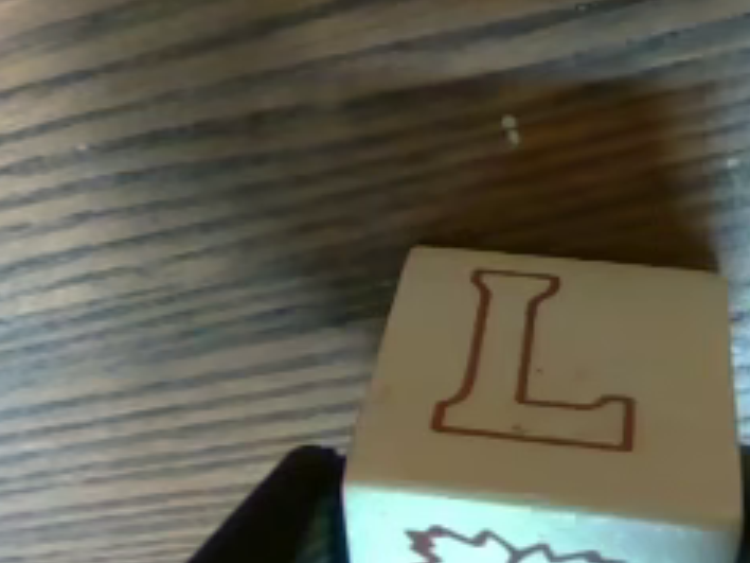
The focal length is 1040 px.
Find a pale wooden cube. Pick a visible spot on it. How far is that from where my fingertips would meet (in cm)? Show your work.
Where the fingertips would meet: pixel (492, 506), depth ~ 9.5 cm
Pale wooden cube: pixel (545, 453), depth ~ 8.2 cm
Forward = object depth - fingertip depth = 8.2 - 9.5 = -1.3 cm
Right of the fingertips ~ 0.4 cm
Down from the fingertips ~ -0.9 cm
Straight-line distance = sqrt(forward**2 + right**2 + down**2) = sqrt((-1.3)**2 + 0.4**2 + (-0.9)**2) = 1.6 cm
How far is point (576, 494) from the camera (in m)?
0.079
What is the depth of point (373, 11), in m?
0.089
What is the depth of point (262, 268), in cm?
10.8
